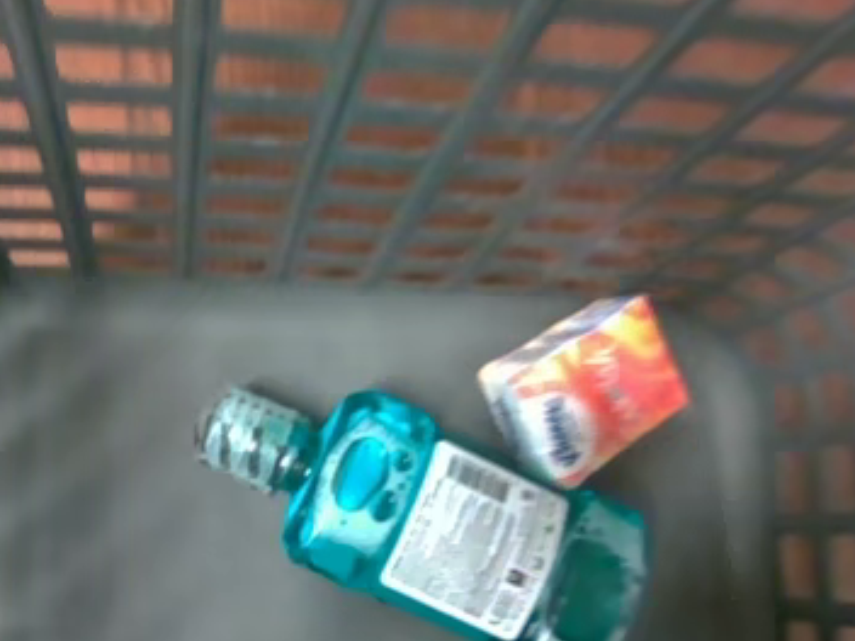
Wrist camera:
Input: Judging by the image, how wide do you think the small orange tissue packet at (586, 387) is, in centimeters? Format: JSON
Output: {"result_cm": 7.6}
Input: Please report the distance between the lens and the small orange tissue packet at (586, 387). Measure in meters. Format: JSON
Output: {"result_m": 0.309}
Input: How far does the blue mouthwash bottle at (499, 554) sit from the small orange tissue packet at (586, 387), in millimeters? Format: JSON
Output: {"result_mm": 76}
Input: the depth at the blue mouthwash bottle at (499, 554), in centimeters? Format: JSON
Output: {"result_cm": 28.9}
